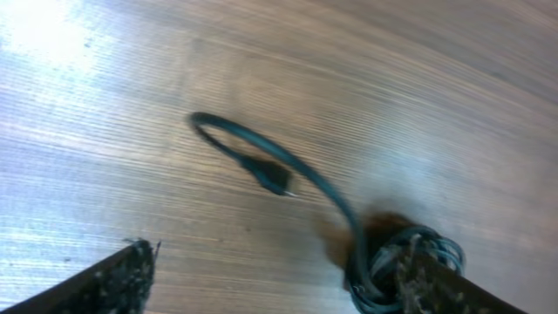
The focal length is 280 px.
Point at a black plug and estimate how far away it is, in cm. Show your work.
Location: (274, 175)
Opposite edges: (242, 159), (290, 186)
Size in pixels = √((290 − 242)² + (186 − 159)²) = 55 px
True size ≈ 4.7 cm
Distance from the camera = focal length × true size / size in pixels = 280 × 4.7 / 55 = 23.9 cm
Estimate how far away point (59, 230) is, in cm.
20.4
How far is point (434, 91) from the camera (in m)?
0.245
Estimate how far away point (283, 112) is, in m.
0.220
